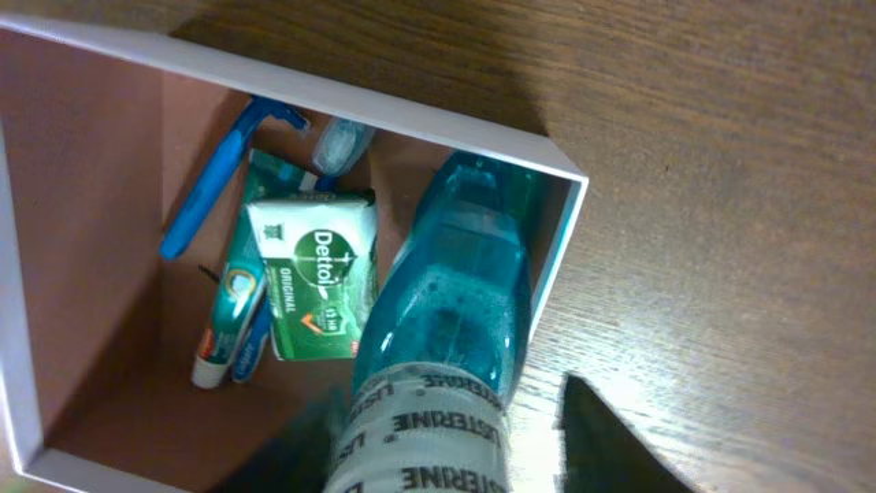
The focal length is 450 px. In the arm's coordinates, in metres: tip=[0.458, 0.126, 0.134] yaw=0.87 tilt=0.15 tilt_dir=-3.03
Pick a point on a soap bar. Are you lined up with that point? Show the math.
Soap bar: at (315, 228)
Spot straight below the gripper: (464, 225)
Offset right in the image ≈ -0.064 m
Offset up in the image ≈ 0.008 m
Image right, in the arm's axes = (cos(yaw), sin(yaw)) = (cos(0.87), sin(0.87)) = (0.645, 0.764)
Image up, in the arm's axes = (-sin(yaw), cos(yaw)) = (-0.764, 0.645)
Move = offset right * image right + offset up * image up = -0.064 * (0.645, 0.764) + 0.008 * (-0.764, 0.645) = (-0.047, -0.044) m
Target = tip + move = (0.458, 0.126) + (-0.047, -0.044) = (0.411, 0.082) m
Length of the move = sqrt((-0.047)^2 + (-0.044)^2) = 0.064 m
Lined up (within 0.02 m)? 0.064 >= 0.02, so no
